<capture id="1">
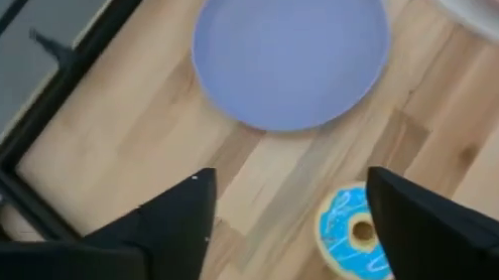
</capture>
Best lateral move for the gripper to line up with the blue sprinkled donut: right.
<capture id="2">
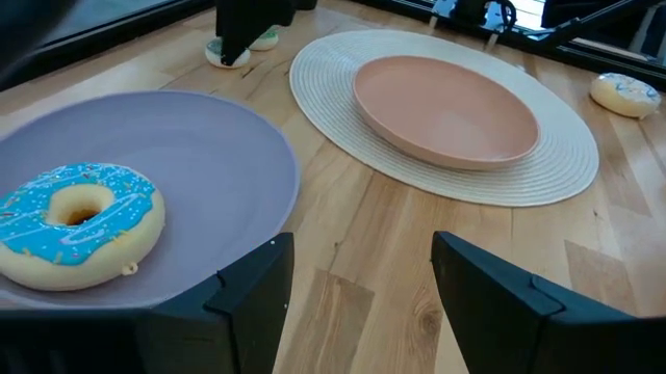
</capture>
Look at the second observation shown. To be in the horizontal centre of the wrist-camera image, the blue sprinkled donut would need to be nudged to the right.
